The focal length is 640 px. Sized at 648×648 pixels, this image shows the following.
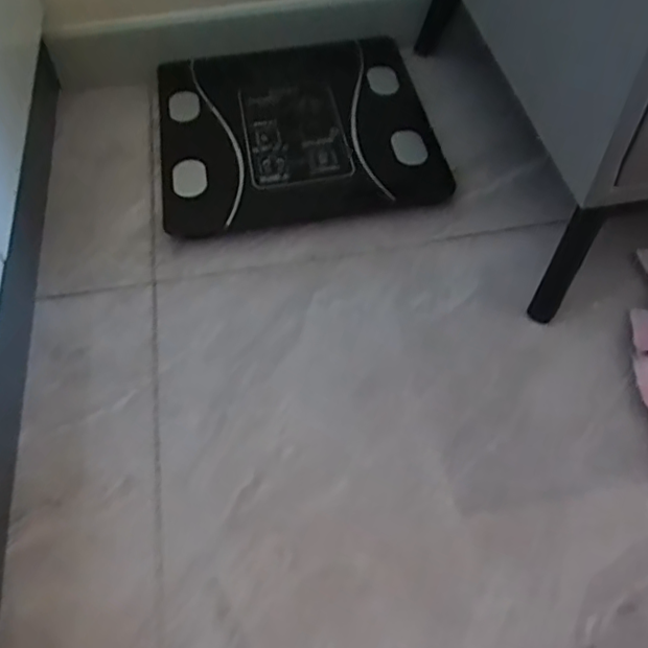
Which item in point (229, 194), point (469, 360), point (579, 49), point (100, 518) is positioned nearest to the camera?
point (579, 49)

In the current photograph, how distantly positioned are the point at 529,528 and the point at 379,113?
39.8 cm

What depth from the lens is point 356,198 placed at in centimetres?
58.5

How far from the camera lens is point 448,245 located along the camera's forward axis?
1.874 ft

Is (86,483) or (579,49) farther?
(86,483)

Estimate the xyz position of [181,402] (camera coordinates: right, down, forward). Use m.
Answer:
(-0.109, 0.060, 0.491)

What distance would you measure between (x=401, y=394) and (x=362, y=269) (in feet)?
0.416

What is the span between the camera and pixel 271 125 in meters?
0.613

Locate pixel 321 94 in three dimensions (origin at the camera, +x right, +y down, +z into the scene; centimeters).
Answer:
(-0.3, -22.8, 64.2)

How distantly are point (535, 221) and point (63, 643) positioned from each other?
483mm

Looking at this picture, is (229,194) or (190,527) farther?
(229,194)

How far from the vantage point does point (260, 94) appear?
0.638m

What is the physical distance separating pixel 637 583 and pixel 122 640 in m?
0.321

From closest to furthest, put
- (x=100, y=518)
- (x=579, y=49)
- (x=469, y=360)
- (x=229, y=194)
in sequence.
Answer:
1. (x=579, y=49)
2. (x=100, y=518)
3. (x=469, y=360)
4. (x=229, y=194)

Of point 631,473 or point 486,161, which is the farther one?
point 486,161

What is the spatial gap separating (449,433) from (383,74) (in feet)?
1.234

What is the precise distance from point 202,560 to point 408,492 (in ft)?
0.472

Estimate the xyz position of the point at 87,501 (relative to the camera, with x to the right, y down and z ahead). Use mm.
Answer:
(-164, 123, 446)

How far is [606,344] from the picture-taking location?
0.503 metres

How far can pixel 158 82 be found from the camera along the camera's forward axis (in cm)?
66.1

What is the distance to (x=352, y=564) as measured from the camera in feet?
1.369

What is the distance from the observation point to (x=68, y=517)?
44.0 cm

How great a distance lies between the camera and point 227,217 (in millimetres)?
570
